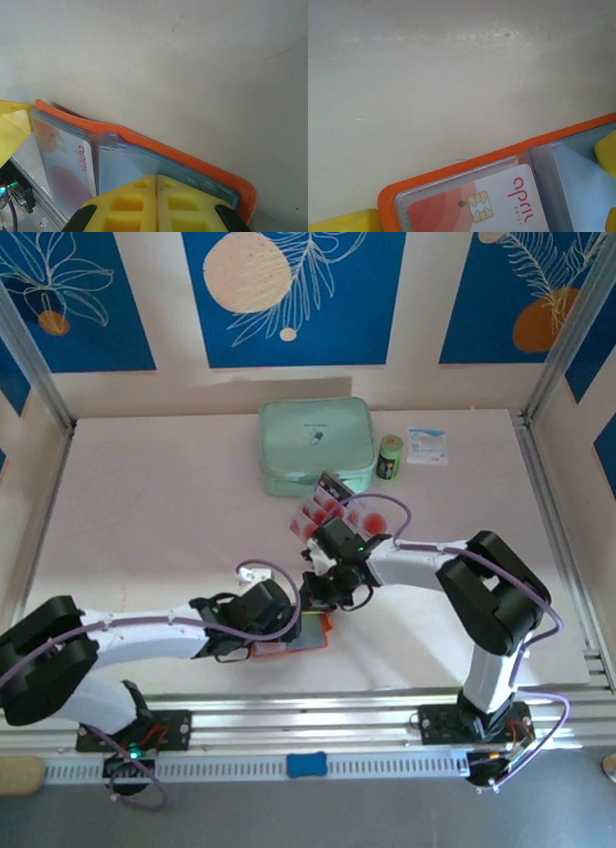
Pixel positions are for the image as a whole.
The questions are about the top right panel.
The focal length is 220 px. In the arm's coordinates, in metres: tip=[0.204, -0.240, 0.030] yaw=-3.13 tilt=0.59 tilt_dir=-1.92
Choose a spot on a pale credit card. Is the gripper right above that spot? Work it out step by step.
Pale credit card: pixel (495, 228)
Going straight down, the gripper lands at: (491, 217)
Error right in the image ≈ 0.001 m
Error up in the image ≈ -0.005 m
Image right, in the arm's axes = (cos(yaw), sin(yaw)) = (cos(-3.13), sin(-3.13)) = (-1.000, -0.012)
Image up, in the arm's axes = (-sin(yaw), cos(yaw)) = (0.012, -1.000)
Move = error right * image right + error up * image up = 0.001 * (-1.000, -0.012) + (-0.005) * (0.012, -1.000) = (-0.001, 0.005) m
Goal = tip + move = (0.204, -0.240) + (-0.001, 0.005) = (0.203, -0.235) m
Length of the move = sqrt((-0.001)^2 + 0.005^2) = 0.005 m
Lined up (within 0.02 m)? 0.005 < 0.02, so yes
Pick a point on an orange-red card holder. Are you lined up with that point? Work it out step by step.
Orange-red card holder: pixel (575, 188)
Going straight down, the gripper lands at: (491, 217)
Error right in the image ≈ 0.042 m
Error up in the image ≈ 0.011 m
Image right, in the arm's axes = (cos(yaw), sin(yaw)) = (cos(-3.13), sin(-3.13)) = (-1.000, -0.012)
Image up, in the arm's axes = (-sin(yaw), cos(yaw)) = (0.012, -1.000)
Move = error right * image right + error up * image up = 0.042 * (-1.000, -0.012) + 0.011 * (0.012, -1.000) = (-0.042, -0.012) m
Goal = tip + move = (0.204, -0.240) + (-0.042, -0.012) = (0.162, -0.252) m
Length of the move = sqrt((-0.042)^2 + (-0.012)^2) = 0.044 m
Lined up (within 0.02 m)? 0.044 >= 0.02, so no
